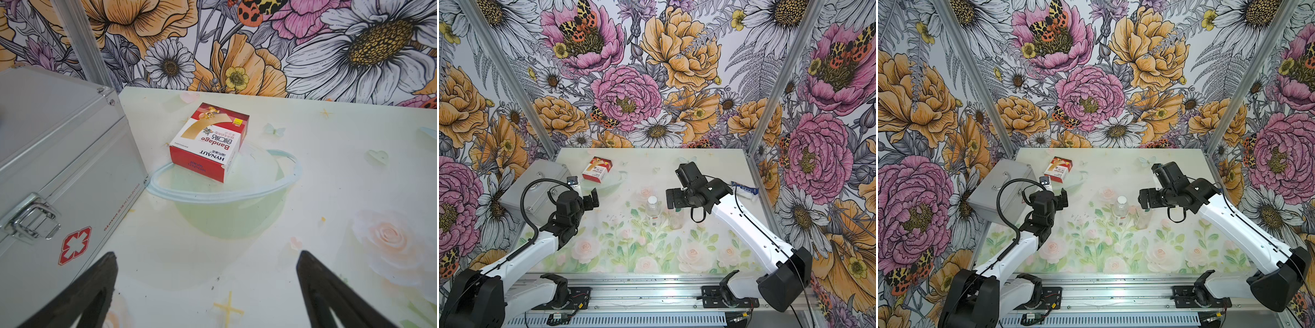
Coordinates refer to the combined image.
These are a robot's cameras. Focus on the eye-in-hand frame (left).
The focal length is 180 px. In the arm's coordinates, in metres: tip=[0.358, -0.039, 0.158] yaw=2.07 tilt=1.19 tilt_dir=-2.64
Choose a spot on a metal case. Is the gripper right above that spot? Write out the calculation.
Metal case: pixel (37, 156)
Going straight down, the gripper lands at: (211, 300)
Error right in the image ~ -0.139 m
Error up in the image ~ 0.076 m
Image right, in the arm's axes = (cos(yaw), sin(yaw)) = (cos(2.07), sin(2.07)) = (-0.479, 0.878)
Image up, in the arm's axes = (-sin(yaw), cos(yaw)) = (-0.878, -0.479)
Move = error right * image right + error up * image up = -0.139 * (-0.479, 0.878) + 0.076 * (-0.878, -0.479) = (0.000, -0.158) m
Target = tip + move = (0.358, -0.039) + (0.000, -0.158) = (0.358, -0.197) m
Distance to move = sqrt(0.000**2 + (-0.158)**2) = 0.158 m
Lined up (within 0.02 m)? 0.158 >= 0.02, so no
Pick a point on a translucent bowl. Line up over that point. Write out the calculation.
Translucent bowl: pixel (294, 170)
Going straight down, the gripper lands at: (211, 300)
Error right in the image ~ 0.153 m
Error up in the image ~ 0.178 m
Image right, in the arm's axes = (cos(yaw), sin(yaw)) = (cos(2.07), sin(2.07)) = (-0.479, 0.878)
Image up, in the arm's axes = (-sin(yaw), cos(yaw)) = (-0.878, -0.479)
Move = error right * image right + error up * image up = 0.153 * (-0.479, 0.878) + 0.178 * (-0.878, -0.479) = (-0.230, 0.049) m
Target = tip + move = (0.358, -0.039) + (-0.230, 0.049) = (0.128, 0.010) m
Distance to move = sqrt((-0.230)**2 + 0.049**2) = 0.235 m
Lined up before the move (within 0.02 m)? 0.235 >= 0.02, so no
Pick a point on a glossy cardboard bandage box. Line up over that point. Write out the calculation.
Glossy cardboard bandage box: pixel (209, 142)
Going straight down, the gripper lands at: (211, 300)
Error right in the image ~ 0.001 m
Error up in the image ~ 0.200 m
Image right, in the arm's axes = (cos(yaw), sin(yaw)) = (cos(2.07), sin(2.07)) = (-0.479, 0.878)
Image up, in the arm's axes = (-sin(yaw), cos(yaw)) = (-0.878, -0.479)
Move = error right * image right + error up * image up = 0.001 * (-0.479, 0.878) + 0.200 * (-0.878, -0.479) = (-0.176, -0.095) m
Target = tip + move = (0.358, -0.039) + (-0.176, -0.095) = (0.182, -0.134) m
Distance to move = sqrt((-0.176)**2 + (-0.095)**2) = 0.200 m
Lined up before the move (within 0.02 m)? 0.200 >= 0.02, so no
